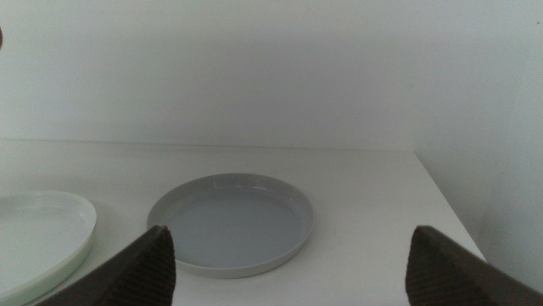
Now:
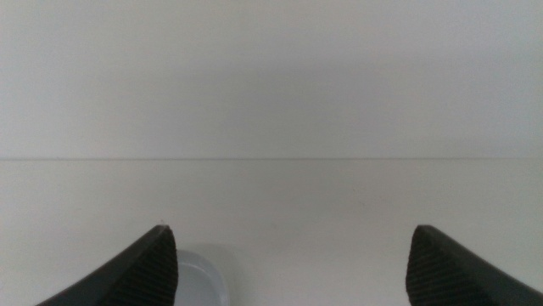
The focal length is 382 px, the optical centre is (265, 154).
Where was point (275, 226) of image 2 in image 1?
[161, 185]
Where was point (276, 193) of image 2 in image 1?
[168, 164]
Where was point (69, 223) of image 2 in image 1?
out of view
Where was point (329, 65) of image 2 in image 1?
[229, 41]
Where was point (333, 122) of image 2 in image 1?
[232, 103]
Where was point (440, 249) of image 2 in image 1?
on the gripper
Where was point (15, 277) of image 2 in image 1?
out of view
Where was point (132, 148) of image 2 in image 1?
[19, 123]
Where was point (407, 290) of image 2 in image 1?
on the gripper
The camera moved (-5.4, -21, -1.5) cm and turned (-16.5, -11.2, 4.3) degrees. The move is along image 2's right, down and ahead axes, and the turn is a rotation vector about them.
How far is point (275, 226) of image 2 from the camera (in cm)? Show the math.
Match in image 1: (161, 185)
Lens distortion: small
Without the rotation = (161, 185) rotated by (16.5, 11.2, -4.3) degrees = (236, 79)
Parallax in y = 79 - 226 = -147 px
Pixels from centre = 79 - 154 = -75 px
Depth = (focal length * move down - pixels from centre * move ahead) / parallax = (382 * (-21) - (-75) * (-1.5)) / (-147) = (-8022 - 112.5) / (-147) = -8134.5 / (-147) = 55.3 cm
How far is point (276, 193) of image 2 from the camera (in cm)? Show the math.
Match in image 1: (168, 164)
Lens distortion: small
Without the rotation = (168, 164) rotated by (16.5, 11.2, -4.3) degrees = (240, 57)
Parallax in y = 57 - 193 = -136 px
Pixels from centre = 57 - 154 = -97 px
Depth = (focal length * move down - pixels from centre * move ahead) / parallax = (382 * (-21) - (-97) * (-1.5)) / (-136) = (-8022 - 145.5) / (-136) = -8167.5 / (-136) = 60.1 cm
